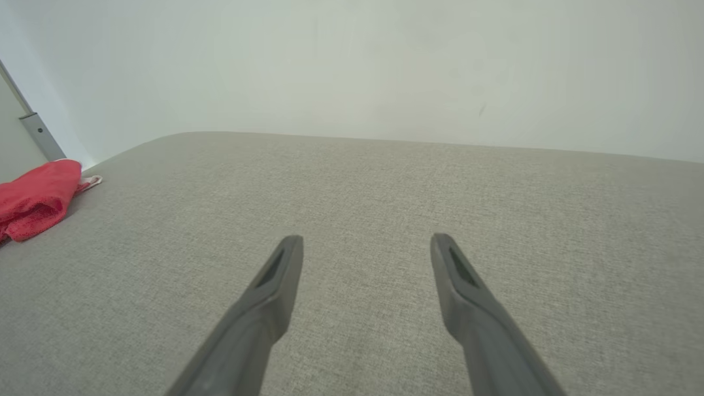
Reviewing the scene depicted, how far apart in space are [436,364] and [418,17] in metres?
0.484

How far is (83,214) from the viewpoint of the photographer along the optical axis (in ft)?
1.166

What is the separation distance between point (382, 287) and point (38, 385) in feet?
0.730

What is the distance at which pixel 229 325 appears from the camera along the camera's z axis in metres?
0.075

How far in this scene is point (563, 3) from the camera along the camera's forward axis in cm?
40.5

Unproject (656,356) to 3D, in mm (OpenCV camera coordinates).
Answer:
(145, 75, 130)

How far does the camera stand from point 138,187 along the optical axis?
15.32 inches

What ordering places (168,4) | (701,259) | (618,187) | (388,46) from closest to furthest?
(701,259) → (618,187) → (388,46) → (168,4)

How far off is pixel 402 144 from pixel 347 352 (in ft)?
0.983

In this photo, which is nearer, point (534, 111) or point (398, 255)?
point (398, 255)

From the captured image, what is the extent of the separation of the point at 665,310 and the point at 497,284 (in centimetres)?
8.7

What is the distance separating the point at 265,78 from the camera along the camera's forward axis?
25.21 inches

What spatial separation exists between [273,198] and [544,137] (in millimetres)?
415

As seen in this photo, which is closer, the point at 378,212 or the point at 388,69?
the point at 378,212

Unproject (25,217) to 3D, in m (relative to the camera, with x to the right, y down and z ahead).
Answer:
(-0.337, 0.020, 0.340)

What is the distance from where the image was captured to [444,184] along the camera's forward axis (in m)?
0.293

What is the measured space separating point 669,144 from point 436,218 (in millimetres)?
416

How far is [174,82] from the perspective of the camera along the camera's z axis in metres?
0.738

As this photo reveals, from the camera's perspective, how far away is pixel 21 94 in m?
0.874

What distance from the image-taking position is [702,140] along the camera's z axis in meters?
0.390

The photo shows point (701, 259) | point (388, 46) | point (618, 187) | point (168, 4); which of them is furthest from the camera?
point (168, 4)

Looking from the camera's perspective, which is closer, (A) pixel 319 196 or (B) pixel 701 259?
(B) pixel 701 259

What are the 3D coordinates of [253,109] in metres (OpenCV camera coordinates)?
(-0.196, -0.177, 0.686)
